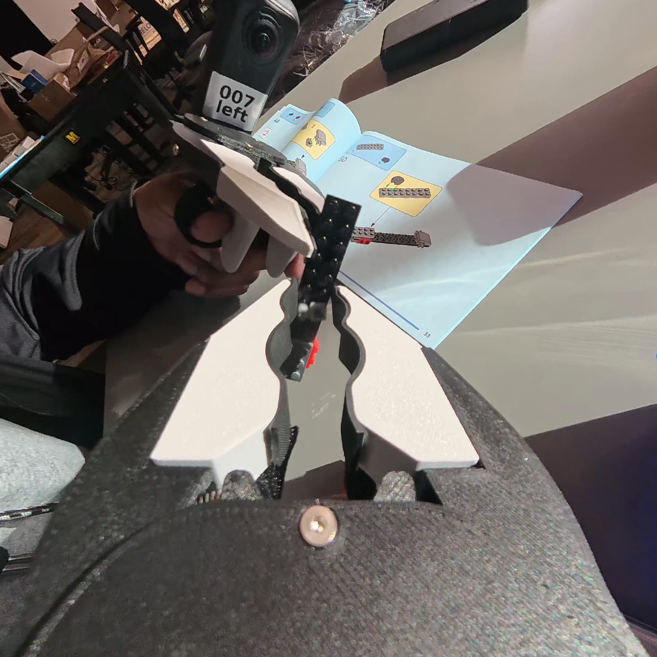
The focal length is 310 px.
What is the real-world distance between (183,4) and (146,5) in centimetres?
60.6

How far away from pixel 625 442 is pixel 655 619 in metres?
0.06

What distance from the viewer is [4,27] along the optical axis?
7.827 ft

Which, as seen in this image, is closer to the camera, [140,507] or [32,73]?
[140,507]

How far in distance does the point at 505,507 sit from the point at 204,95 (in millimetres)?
266

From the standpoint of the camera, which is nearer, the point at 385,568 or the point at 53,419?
the point at 385,568

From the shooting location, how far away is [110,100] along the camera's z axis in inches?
48.62

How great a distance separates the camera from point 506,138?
21.8cm

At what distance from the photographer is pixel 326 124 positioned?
27.7 cm

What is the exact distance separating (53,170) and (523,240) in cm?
189.6

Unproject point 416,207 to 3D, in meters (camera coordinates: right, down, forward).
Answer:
(0.065, -0.090, 0.227)

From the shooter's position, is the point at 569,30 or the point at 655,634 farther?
the point at 569,30

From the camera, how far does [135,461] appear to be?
0.06 metres

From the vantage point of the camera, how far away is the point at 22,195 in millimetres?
1340

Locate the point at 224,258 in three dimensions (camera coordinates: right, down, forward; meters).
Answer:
(-0.062, -0.043, 0.182)

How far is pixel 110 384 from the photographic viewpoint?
0.988 ft

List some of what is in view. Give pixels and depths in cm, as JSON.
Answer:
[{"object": "bench", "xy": [550, 83], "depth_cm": 22.1}, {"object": "open instruction booklet", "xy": [450, 263], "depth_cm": 19.6}, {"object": "black flat box", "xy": [458, 38], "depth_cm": 28.3}]

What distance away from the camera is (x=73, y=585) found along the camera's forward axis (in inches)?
1.87
